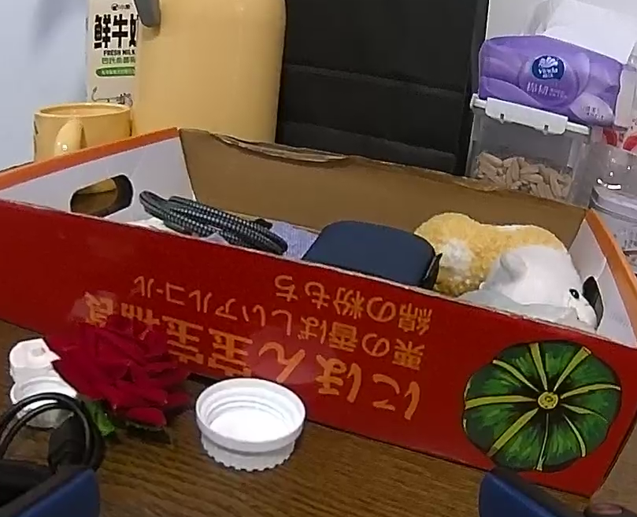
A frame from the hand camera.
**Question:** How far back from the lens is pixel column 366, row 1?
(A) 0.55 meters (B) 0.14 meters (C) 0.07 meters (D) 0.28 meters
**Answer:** A

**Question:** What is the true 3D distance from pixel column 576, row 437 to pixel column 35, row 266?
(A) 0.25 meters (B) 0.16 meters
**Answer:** A

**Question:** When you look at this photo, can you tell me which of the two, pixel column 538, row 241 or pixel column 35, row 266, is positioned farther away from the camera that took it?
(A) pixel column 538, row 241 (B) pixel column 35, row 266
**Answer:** A

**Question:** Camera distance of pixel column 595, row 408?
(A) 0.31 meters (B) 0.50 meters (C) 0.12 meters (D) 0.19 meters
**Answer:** D

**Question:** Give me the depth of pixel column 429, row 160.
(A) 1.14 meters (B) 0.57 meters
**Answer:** B

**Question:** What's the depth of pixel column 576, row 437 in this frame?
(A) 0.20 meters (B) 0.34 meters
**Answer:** A

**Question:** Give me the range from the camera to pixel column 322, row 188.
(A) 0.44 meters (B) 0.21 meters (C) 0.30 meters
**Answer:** A

